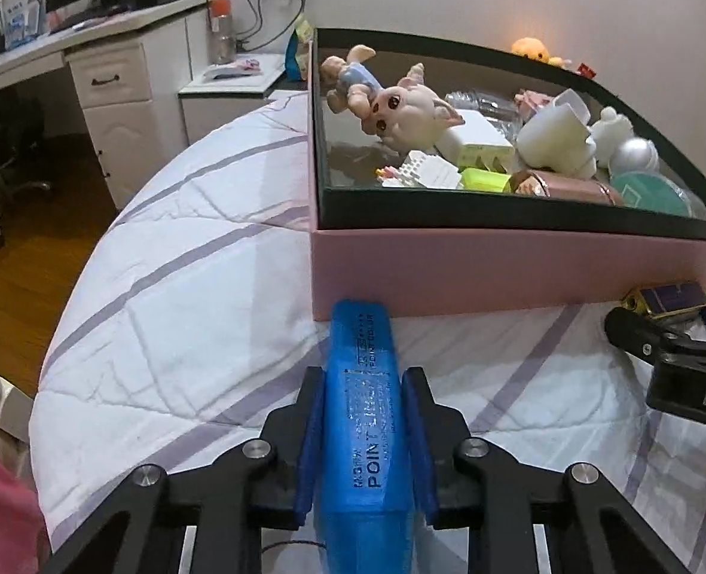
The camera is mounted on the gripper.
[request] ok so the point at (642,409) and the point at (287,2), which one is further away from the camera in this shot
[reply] point at (287,2)
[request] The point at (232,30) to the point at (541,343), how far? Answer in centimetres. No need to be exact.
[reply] 140
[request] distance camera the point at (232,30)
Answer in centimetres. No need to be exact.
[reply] 104
